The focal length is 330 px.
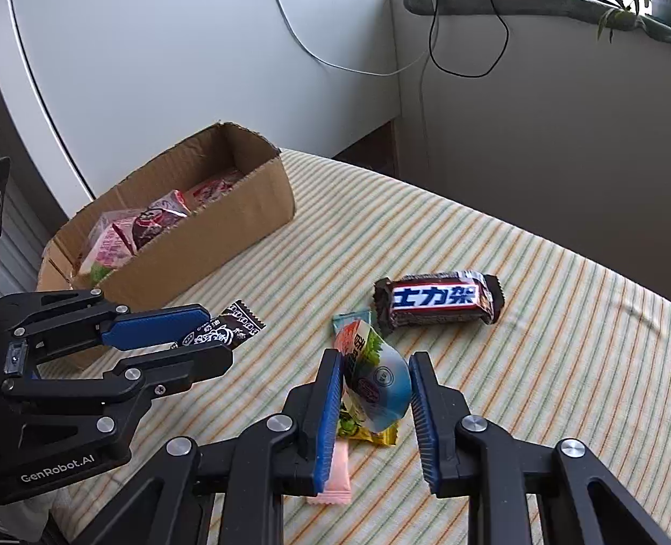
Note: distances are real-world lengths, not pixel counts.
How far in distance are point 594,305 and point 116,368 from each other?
27.2 cm

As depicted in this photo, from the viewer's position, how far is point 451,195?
722 millimetres

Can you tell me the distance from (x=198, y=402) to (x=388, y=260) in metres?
0.164

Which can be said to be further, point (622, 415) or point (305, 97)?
point (305, 97)

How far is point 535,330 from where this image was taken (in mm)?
174

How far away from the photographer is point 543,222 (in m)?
0.575

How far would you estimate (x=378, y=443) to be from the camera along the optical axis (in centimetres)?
15.6

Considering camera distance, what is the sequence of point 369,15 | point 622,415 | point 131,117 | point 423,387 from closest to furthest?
point 423,387 < point 622,415 < point 131,117 < point 369,15

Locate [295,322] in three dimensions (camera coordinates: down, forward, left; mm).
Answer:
(33, 217, 27)

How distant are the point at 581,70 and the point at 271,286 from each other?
0.545 metres

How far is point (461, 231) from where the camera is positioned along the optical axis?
0.240 metres

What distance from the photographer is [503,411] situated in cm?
15.0

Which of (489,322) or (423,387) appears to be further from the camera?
(489,322)

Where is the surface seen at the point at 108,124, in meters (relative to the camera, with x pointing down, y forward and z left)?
(-0.173, 0.295, 0.274)

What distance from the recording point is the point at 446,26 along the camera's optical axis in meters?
0.456

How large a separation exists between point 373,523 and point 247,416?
0.094 m

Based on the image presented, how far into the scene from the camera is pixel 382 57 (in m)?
0.560

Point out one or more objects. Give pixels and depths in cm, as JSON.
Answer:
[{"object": "jelly cup", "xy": [378, 386], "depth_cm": 10.2}]
